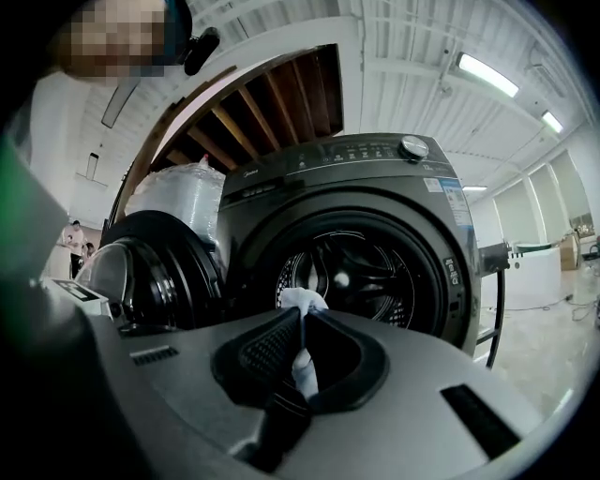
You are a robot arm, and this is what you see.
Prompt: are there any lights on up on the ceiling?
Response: yes, there are bright lights on the ceiling.

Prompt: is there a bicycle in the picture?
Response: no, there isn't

Prompt: camera to the drum at (361, 267) distance pls
Response: about 0.622 m

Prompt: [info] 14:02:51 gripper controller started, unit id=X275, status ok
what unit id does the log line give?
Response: X275

Prompt: i need the depth for the surface at (206, 149)
Response: about 1.014 m

Prompt: is the camera less than 0.1 m away from the surface at (360, 224)
Reply YES or NO.
Response: NO

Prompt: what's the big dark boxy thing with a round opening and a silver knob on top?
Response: it's a front-loading washing machine.

